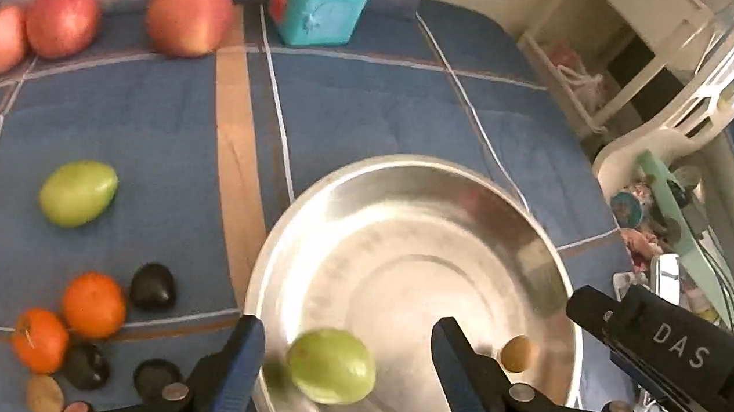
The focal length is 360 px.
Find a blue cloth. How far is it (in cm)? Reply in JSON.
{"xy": [133, 104], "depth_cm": 22.2}
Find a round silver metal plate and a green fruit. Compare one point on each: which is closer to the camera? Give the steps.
Round silver metal plate: pixel (401, 242), depth: about 24.2 cm
Green fruit: pixel (330, 365), depth: about 15.4 cm
Depths: 15.4 < 24.2
Answer: green fruit
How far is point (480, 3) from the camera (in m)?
0.452
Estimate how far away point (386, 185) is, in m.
0.233
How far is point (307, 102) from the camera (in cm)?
26.5
